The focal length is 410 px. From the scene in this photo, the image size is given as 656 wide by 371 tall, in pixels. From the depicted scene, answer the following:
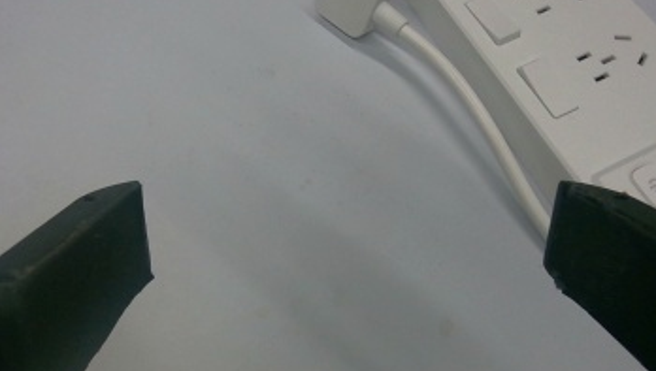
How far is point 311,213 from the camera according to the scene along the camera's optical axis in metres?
0.20

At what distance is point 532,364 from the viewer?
17.7cm

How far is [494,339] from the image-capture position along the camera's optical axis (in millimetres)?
179

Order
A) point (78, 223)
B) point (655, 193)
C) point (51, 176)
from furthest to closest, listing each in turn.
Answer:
point (51, 176) > point (655, 193) > point (78, 223)

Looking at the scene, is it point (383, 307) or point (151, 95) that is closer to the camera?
point (383, 307)

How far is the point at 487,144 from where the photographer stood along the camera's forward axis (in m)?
0.21

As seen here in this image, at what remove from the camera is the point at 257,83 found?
21.8 centimetres

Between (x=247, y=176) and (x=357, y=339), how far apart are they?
9.1 centimetres

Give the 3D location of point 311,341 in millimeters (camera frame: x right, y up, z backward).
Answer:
(-7, -67, -177)

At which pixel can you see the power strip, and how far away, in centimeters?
[568, 48], 19.8 centimeters

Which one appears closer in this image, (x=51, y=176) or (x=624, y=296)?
(x=624, y=296)

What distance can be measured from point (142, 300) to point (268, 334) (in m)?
0.06

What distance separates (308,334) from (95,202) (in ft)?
0.41

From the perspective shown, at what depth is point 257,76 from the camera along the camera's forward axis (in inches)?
8.66

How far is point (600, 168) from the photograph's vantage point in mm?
178

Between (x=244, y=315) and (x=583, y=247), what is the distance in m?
0.14

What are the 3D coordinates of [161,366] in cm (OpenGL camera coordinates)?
(-7.1, -7.7, -17.3)

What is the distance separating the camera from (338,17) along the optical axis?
0.722 ft
